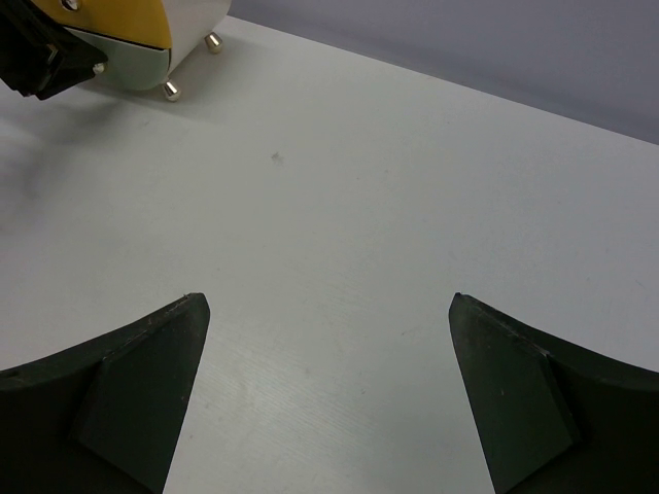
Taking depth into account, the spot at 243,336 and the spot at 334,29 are 21.2 inches apart.
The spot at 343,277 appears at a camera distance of 16.7 inches.
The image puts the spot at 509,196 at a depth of 19.1 inches.
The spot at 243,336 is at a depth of 15.2 inches.
